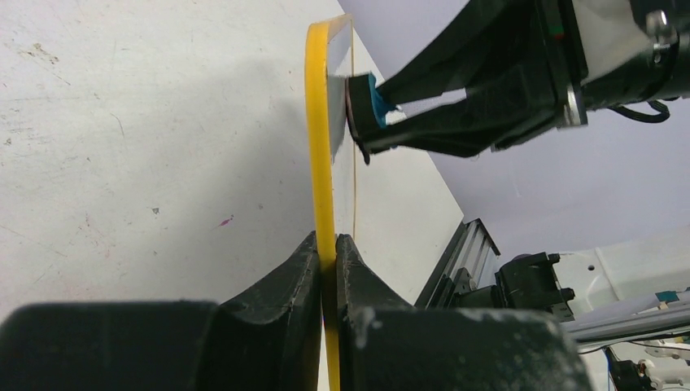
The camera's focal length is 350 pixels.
depth reading for the spot at (672,73): 18.1 cm
depth of the spot at (584,54): 15.3 cm
viewer distance to the spot at (46,201): 20.1 cm
the spot at (270,67) z distance from camera: 43.0 cm
the spot at (662,24) depth value: 12.3 cm
measured depth of the spot at (203,134): 30.8 cm
the spot at (267,297) range from camera: 8.0 cm
